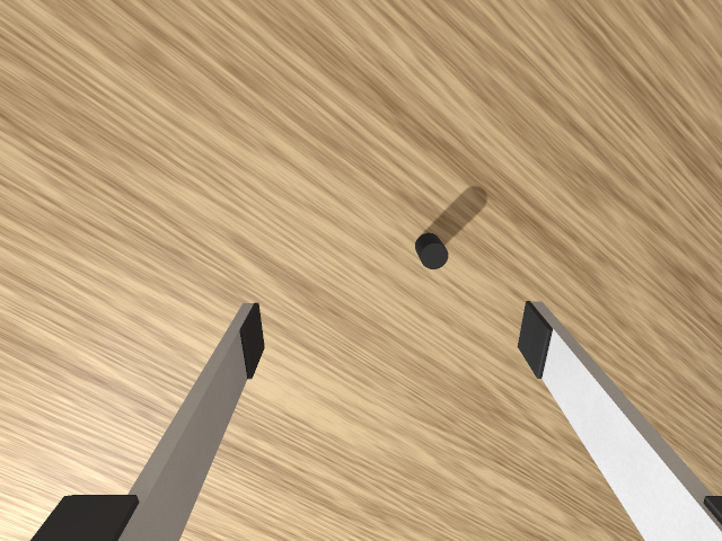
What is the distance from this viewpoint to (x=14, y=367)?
0.885ft

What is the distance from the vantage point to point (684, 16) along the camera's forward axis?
0.200m

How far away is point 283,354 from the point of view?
272mm

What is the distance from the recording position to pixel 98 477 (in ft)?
1.024

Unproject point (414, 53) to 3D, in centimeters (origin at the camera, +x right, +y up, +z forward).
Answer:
(2.8, 11.5, 20.3)

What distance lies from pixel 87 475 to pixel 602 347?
1.355 feet

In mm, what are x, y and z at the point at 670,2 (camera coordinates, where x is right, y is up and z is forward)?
(159, 138, 197)

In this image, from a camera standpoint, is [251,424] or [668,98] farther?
[251,424]

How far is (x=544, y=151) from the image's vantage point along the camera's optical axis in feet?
0.735

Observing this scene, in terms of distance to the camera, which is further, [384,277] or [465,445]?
[465,445]

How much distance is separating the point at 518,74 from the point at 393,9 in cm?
7.5

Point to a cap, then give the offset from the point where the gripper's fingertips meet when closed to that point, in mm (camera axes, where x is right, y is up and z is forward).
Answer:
[431,251], offset (29, 33, 71)

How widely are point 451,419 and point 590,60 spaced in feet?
0.832

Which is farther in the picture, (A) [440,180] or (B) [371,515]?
(B) [371,515]

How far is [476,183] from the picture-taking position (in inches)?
9.04

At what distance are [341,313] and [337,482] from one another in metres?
0.162

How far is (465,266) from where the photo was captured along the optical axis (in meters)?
0.250

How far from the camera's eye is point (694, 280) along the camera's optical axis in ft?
0.850
